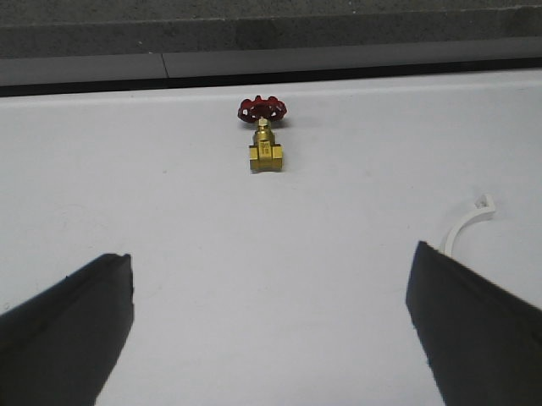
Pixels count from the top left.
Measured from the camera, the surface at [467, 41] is 47 cm away.
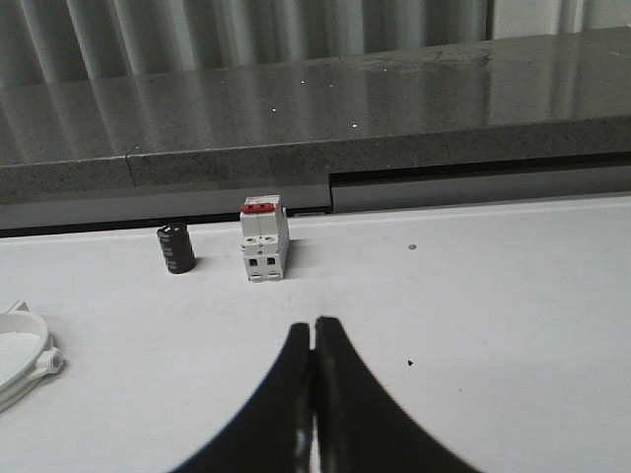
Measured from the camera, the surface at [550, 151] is 53 cm away.
